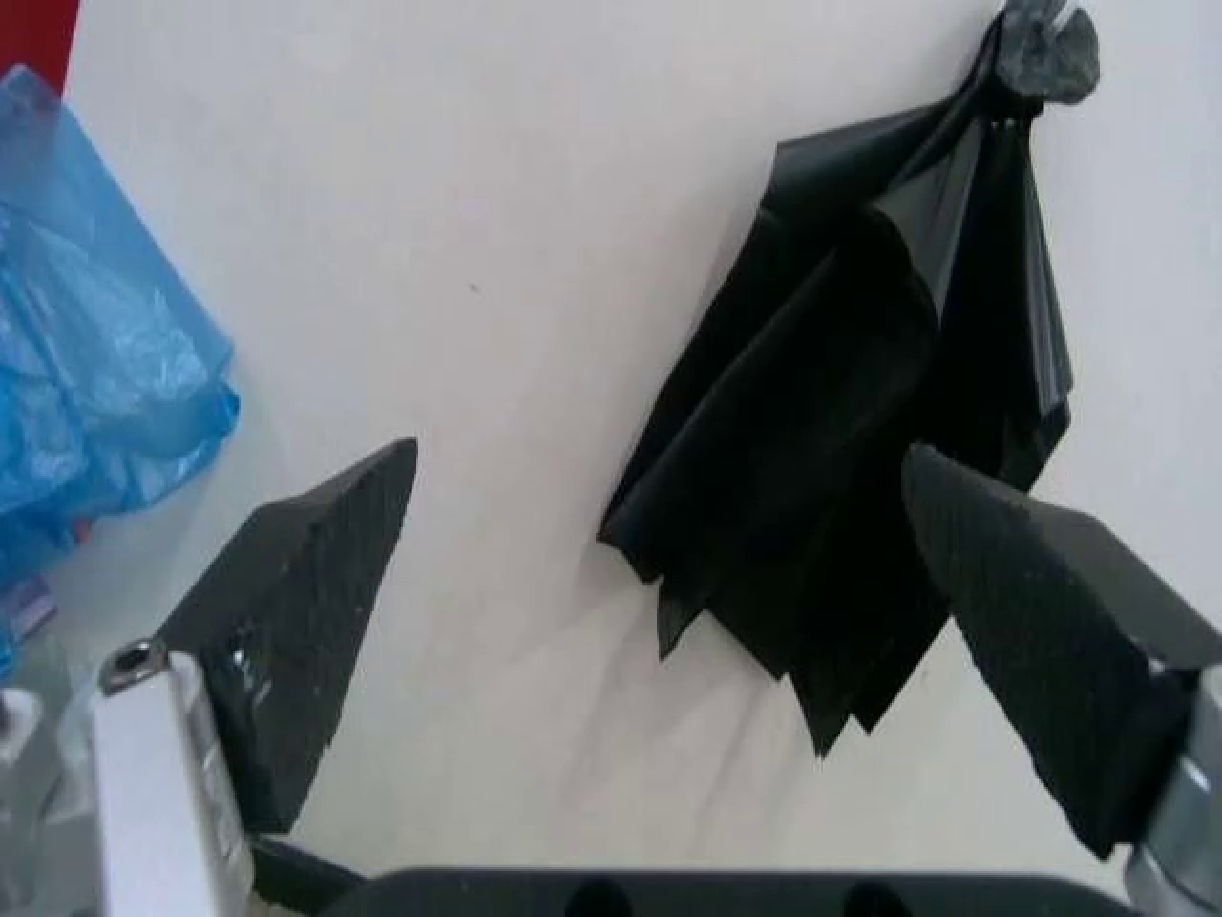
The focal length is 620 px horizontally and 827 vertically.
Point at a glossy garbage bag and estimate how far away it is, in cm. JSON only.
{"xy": [884, 316], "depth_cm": 42.8}
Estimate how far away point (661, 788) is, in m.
0.633
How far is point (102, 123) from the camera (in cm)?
46.1
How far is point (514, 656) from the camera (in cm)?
58.5
